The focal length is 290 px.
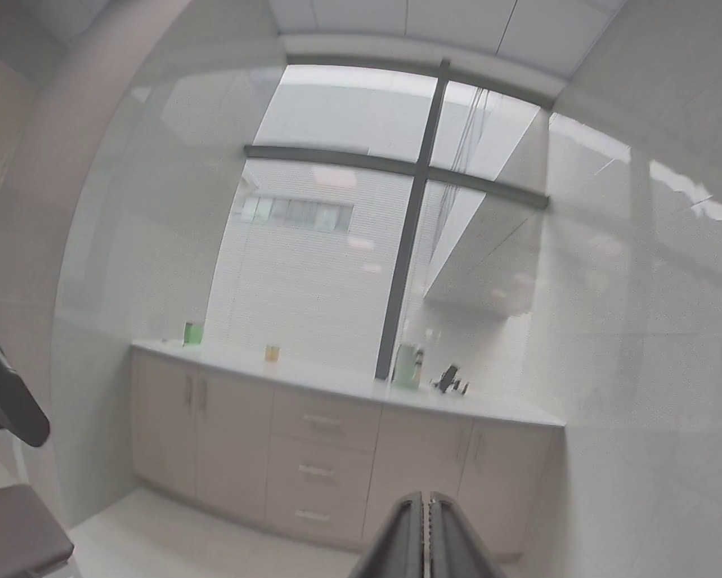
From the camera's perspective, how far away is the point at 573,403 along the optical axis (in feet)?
3.071

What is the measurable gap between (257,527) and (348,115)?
8.069ft

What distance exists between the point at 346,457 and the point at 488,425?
59.3cm

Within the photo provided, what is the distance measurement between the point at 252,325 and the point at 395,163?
1.336m

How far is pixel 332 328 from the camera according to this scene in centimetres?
174.7

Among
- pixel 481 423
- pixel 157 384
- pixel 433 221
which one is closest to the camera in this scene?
pixel 481 423

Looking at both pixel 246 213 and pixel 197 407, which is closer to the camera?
pixel 197 407

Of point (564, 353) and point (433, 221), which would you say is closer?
point (564, 353)

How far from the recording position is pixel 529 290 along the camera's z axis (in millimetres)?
1592

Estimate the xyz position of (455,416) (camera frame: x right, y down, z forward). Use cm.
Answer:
(36.3, 49.2, 102.5)

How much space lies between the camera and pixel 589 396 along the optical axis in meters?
0.843

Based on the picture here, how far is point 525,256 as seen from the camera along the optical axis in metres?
1.631

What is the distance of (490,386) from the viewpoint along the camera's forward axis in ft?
5.025

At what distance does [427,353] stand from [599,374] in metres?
0.944

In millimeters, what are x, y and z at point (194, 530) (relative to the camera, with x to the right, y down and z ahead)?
(-848, 1055, 1008)

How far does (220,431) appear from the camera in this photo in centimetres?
114.8

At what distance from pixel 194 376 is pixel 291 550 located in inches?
35.30

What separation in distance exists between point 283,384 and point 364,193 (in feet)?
4.078

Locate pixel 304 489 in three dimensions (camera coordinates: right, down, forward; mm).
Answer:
(-275, 823, 1061)

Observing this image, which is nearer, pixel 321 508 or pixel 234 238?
pixel 321 508

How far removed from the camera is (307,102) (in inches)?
78.06

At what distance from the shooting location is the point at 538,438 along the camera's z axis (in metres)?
0.958

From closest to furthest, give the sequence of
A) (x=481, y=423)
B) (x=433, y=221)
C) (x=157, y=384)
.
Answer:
1. (x=481, y=423)
2. (x=157, y=384)
3. (x=433, y=221)
